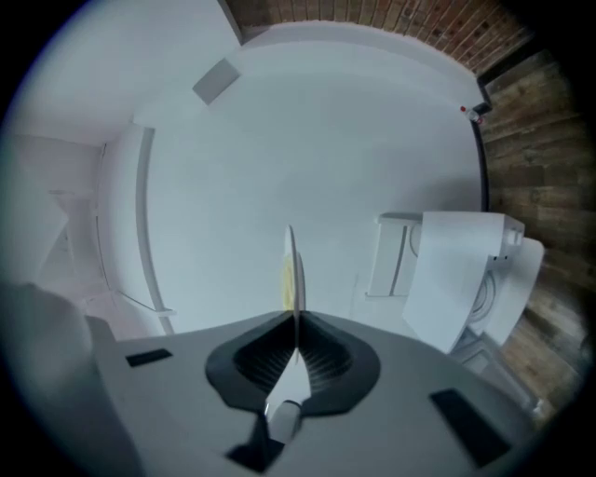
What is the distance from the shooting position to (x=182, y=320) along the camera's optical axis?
27.23 inches

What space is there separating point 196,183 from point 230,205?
0.218 metres

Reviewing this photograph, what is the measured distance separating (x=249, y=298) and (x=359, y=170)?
0.723 m

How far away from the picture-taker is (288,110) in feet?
1.509

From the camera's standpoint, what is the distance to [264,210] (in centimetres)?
53.5

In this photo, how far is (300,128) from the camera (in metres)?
0.471

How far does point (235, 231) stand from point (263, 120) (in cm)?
48.4

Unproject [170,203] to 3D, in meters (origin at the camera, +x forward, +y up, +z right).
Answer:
(0.566, 0.185, -0.659)

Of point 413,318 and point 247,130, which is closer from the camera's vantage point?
point 413,318

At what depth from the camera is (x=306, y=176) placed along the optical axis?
19.73 inches

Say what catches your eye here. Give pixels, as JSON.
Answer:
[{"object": "plate", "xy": [290, 271]}]

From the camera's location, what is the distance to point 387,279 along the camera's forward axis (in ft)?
1.697

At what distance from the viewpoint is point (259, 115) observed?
0.471 metres

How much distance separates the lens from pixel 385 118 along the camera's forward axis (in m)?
0.428

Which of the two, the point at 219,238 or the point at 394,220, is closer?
the point at 394,220

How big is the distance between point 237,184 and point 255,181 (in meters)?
0.082

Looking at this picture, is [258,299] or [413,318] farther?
[258,299]

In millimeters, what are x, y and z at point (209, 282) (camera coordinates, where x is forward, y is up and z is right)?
(614, -215, -440)
